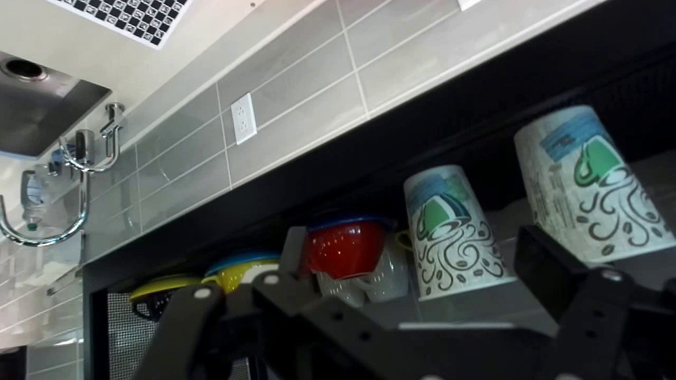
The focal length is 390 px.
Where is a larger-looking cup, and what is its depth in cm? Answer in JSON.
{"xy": [592, 184], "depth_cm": 26.6}
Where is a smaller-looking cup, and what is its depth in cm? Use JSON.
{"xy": [456, 233], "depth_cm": 32.6}
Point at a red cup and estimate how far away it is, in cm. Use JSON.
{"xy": [346, 247], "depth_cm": 41.2}
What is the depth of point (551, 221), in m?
0.281
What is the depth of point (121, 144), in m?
1.182
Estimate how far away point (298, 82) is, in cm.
83.4
